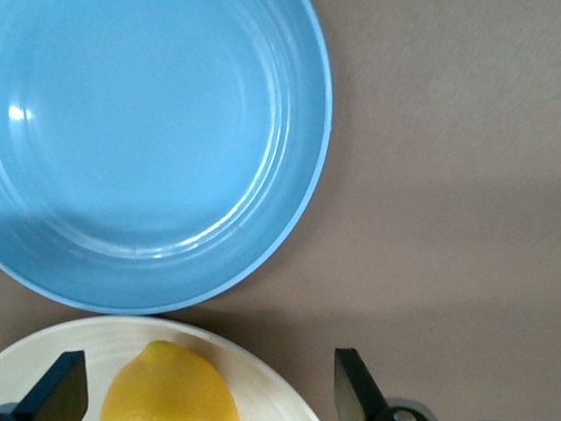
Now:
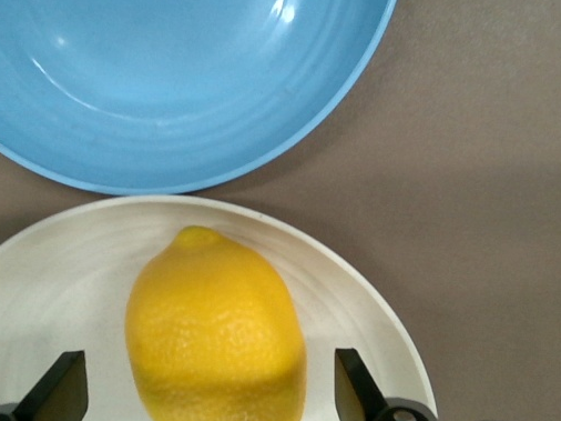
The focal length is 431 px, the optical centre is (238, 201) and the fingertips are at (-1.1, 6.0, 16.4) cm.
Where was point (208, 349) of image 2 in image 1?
out of view
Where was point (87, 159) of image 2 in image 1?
[77, 276]
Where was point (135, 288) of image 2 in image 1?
[108, 394]
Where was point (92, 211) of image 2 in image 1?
[78, 325]
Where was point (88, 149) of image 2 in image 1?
[79, 266]
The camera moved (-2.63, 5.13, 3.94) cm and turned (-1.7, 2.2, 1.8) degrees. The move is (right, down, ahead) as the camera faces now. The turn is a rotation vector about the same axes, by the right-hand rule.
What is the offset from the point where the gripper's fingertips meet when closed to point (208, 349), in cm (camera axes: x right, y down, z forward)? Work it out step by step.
Match in image 1: out of view, so can't triangulate
Estimated depth ≈ 13.8 cm
Right of the camera = (x − centre x) × depth / focal length = (208 − 238) × 13.8 / 431 = -1.0 cm
Down from the camera = (y − centre y) × depth / focal length = (349 − 201) × 13.8 / 431 = 4.7 cm
From the fingertips = (right, down, depth) − fingertips = (-1.0, 4.7, 13.8) − (-1.1, 6.0, 16.4) = (0.1, -1.3, -2.6) cm
If I closed now, would that point be between the fingertips? maybe
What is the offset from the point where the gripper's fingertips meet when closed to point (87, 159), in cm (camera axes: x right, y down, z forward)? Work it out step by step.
Match in image 1: (77, 276)
Lens distortion: small
Without the rotation = (77, 276) rotated by (1.7, -2.2, -1.8) degrees = (61, 269)
Shift in y = 269 − 159 = 110 px
Pixels from centre = 269 − 201 = 68 px
Depth = (focal length × move down − pixels from centre × move ahead) / shift = (431 × 5.13 − 68 × 3.94) / 110 = (2211.03 − 267.92) / 110 = 1943.11 / 110 = 17.7 cm
Right of the camera = (x − centre x) × depth / focal length = (87 − 238) × 17.7 / 431 = -6.2 cm
Down from the camera = (y − centre y) × depth / focal length = (159 − 201) × 17.7 / 431 = -1.7 cm
From the fingertips = (right, down, depth) − fingertips = (-6.2, -1.7, 17.7) − (-1.1, 6.0, 16.4) = (-5.1, -7.7, 1.3) cm
If I closed now, would that point be between the fingertips? no
